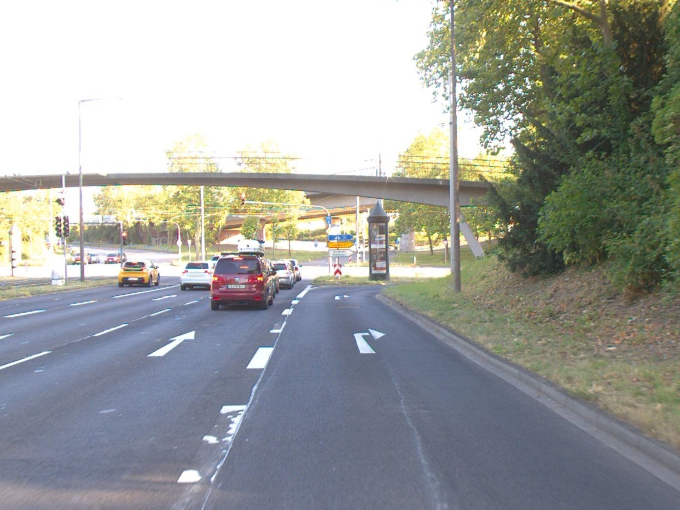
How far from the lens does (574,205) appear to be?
1830 cm

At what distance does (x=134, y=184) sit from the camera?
181 ft

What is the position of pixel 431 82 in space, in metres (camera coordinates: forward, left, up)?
(46.36, -5.08, 9.07)

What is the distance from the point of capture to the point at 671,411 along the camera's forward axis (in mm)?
7067

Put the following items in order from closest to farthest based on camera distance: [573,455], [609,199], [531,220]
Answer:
[573,455] < [609,199] < [531,220]

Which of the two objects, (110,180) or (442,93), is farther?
(110,180)

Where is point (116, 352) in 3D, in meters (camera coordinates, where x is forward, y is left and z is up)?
(14.71, 3.80, -1.59)

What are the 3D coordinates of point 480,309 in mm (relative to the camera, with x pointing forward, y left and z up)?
(20954, -3503, -1302)

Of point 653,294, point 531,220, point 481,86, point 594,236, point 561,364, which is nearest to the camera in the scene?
point 561,364

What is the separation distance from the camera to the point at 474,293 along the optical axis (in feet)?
86.8

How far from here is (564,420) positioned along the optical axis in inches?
313

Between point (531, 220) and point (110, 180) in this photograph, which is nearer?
point (531, 220)

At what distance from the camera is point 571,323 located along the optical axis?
50.7 ft

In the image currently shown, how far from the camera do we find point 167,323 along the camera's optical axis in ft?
68.6

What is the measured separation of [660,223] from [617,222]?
2.68m

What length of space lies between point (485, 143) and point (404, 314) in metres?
11.3

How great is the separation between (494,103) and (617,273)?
1707 centimetres

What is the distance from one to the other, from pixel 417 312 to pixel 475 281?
333 inches

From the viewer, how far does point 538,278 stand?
2394cm

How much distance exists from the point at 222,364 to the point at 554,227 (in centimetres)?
1004

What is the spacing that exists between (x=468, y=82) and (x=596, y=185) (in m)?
15.8

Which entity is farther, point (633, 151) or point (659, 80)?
point (659, 80)

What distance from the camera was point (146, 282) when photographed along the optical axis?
47334 millimetres
